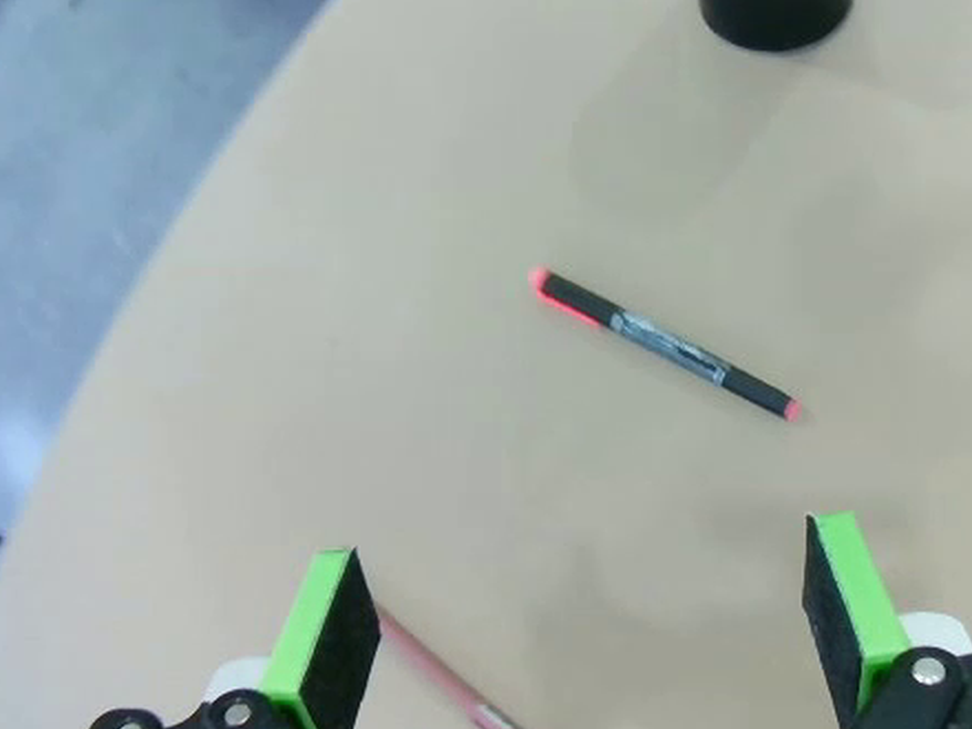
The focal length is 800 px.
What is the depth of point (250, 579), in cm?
38.7
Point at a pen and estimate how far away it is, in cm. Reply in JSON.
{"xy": [560, 292], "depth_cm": 37.1}
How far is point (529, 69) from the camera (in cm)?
42.3
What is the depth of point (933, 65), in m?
0.357
